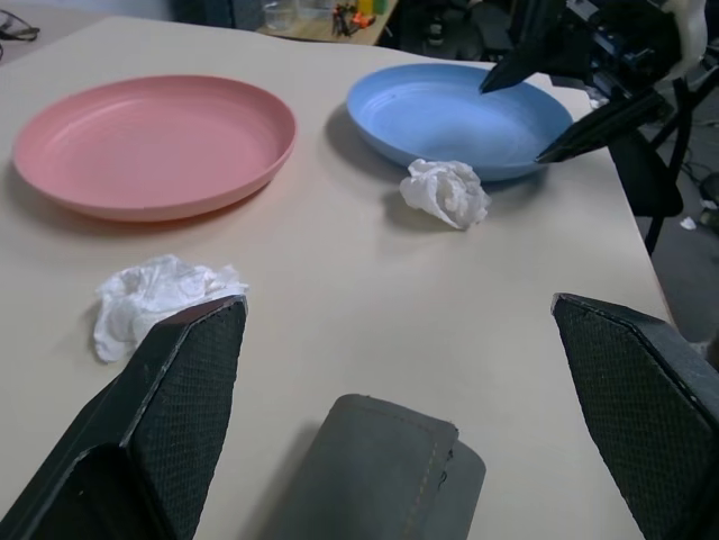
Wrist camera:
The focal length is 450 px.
camera to the case at pixel [387, 471] longer than camera to the spot at pixel [369, 367]?
No.

Tell me if the spot at pixel [218, 170] is nearer to the camera than 10 cm.
No.

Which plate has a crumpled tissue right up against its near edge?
The blue plate has a crumpled tissue next to it.

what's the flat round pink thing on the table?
a plate

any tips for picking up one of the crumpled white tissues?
pinch it gently, it's soft and tears easily

